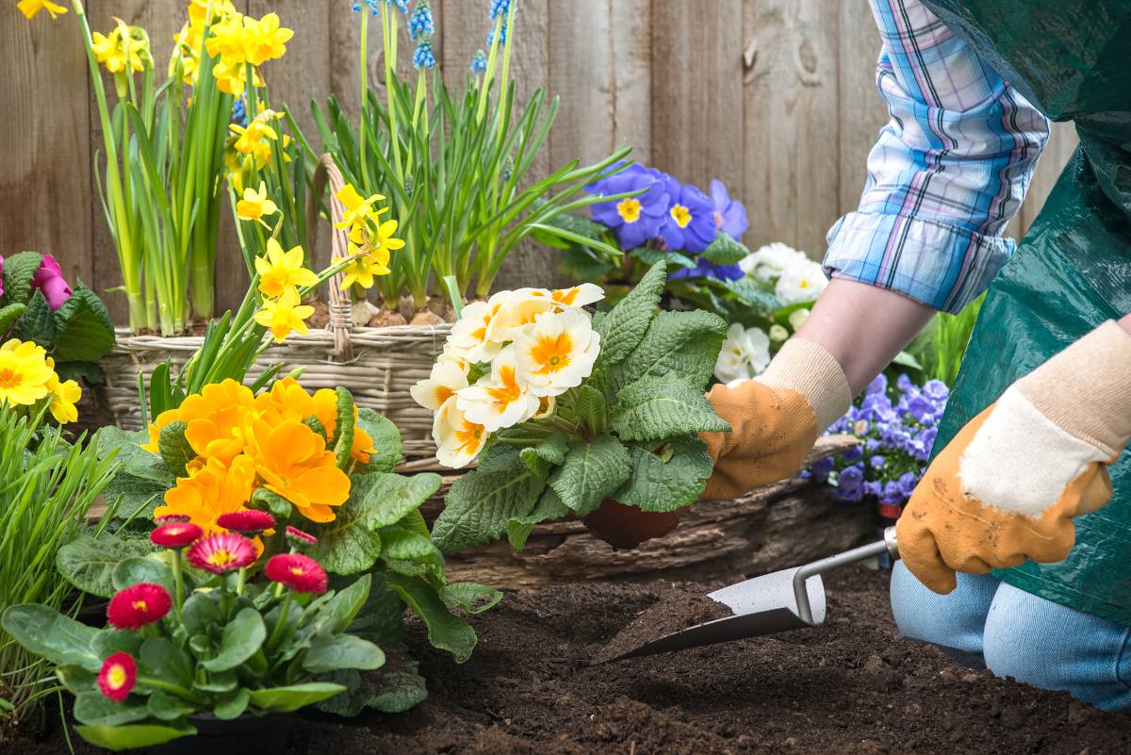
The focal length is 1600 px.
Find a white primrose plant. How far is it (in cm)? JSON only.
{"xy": [569, 409], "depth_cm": 115.2}
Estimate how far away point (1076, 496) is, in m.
1.01
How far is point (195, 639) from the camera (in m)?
0.91
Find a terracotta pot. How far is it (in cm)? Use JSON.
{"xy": [629, 523], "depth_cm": 117.8}
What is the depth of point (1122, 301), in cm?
119.7
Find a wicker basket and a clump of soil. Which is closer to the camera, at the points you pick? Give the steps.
Wicker basket: at (313, 352), depth ≈ 136.3 cm
Clump of soil: at (663, 622), depth ≈ 117.8 cm
Depths: 117.8 < 136.3
Answer: clump of soil
